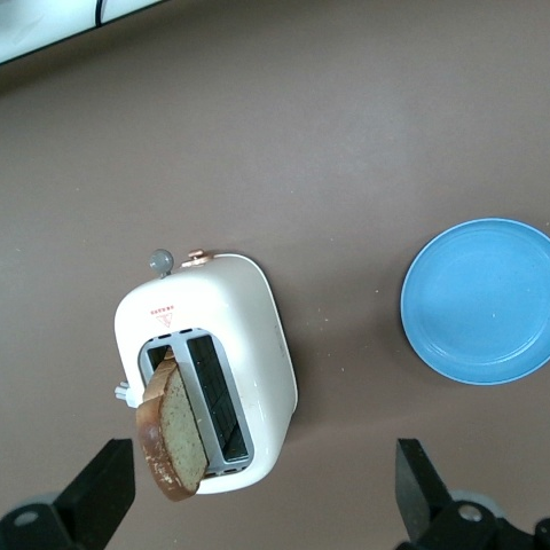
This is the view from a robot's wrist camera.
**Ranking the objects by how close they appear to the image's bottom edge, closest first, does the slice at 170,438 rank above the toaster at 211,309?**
Yes

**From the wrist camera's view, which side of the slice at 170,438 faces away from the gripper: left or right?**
Left

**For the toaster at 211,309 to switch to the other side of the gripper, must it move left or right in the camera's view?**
Right

